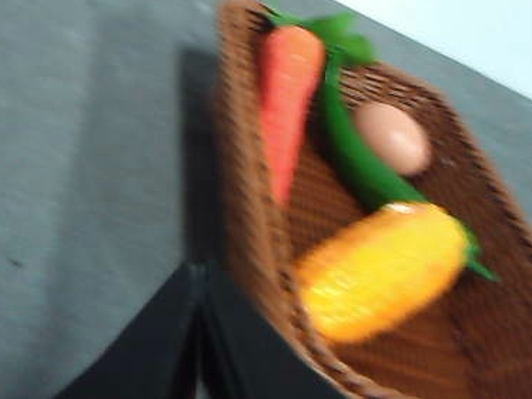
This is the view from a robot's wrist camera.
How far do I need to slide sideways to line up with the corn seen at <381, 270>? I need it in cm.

right 7.8

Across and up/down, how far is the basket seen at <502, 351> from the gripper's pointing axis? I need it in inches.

right 6.0; down 6.0

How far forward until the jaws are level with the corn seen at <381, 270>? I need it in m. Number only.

0.136

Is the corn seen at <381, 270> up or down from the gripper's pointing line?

down

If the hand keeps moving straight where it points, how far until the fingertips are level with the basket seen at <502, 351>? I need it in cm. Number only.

16.3

